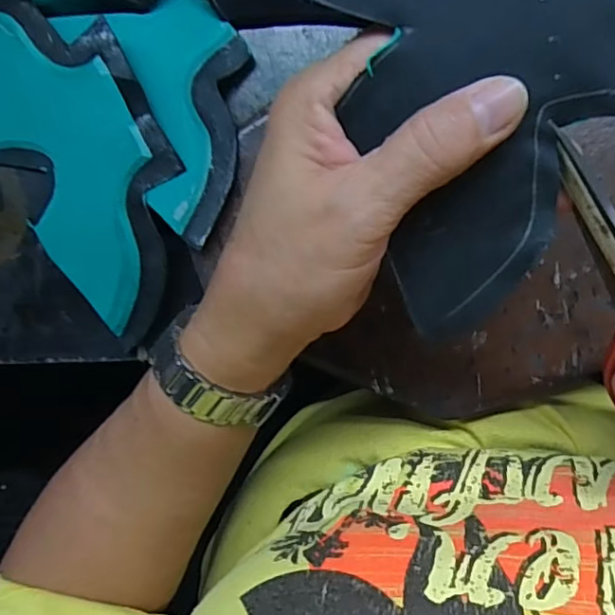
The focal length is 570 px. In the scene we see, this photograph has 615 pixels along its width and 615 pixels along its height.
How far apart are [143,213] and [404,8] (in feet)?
0.519

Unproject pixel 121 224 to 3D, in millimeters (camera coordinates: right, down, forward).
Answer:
(-88, -39, 284)

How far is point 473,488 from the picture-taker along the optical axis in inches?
9.23

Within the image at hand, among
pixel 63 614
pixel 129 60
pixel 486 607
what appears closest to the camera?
pixel 486 607

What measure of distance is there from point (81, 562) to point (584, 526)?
0.210 meters

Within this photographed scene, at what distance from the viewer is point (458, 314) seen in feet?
0.640

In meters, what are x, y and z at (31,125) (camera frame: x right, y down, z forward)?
(-0.132, -0.086, 0.292)

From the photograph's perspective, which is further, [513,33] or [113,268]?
[113,268]

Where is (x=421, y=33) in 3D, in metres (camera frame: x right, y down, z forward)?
(0.034, -0.080, 0.172)

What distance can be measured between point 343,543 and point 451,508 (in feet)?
0.168

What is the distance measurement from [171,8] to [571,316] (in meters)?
0.240

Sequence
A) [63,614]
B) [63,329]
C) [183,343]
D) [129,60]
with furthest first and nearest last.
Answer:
1. [63,329]
2. [129,60]
3. [63,614]
4. [183,343]

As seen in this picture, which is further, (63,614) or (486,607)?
(63,614)

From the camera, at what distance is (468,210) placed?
18.7 cm

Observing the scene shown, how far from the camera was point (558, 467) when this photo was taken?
24.0 centimetres

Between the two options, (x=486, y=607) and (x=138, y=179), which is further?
(x=138, y=179)

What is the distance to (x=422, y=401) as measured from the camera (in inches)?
10.76

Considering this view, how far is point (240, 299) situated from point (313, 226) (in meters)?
0.036

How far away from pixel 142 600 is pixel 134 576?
21mm

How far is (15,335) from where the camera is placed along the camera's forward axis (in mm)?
312

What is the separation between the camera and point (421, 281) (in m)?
0.196

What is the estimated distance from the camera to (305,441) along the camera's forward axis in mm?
324

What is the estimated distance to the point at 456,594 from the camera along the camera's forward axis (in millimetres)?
172
